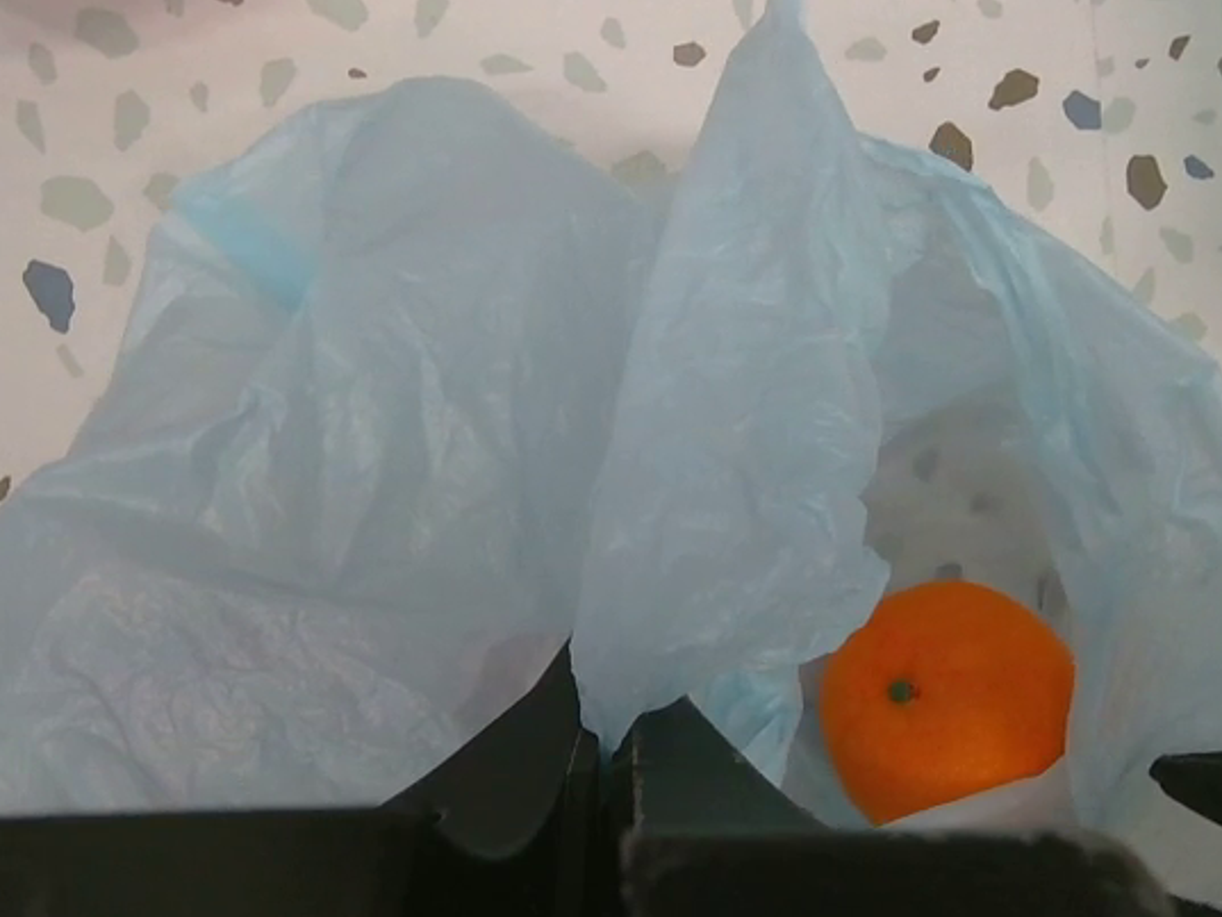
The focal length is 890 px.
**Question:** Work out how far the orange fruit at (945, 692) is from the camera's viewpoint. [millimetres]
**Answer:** Depth: 236 mm.

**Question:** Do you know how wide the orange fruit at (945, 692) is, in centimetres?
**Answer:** 7.1 cm wide.

